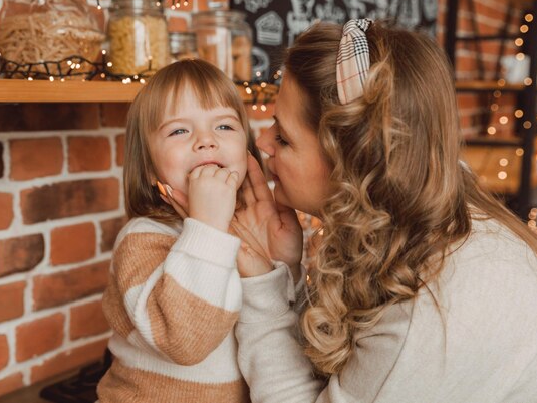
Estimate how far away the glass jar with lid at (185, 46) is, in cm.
149.3
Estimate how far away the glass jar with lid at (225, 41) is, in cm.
156.5
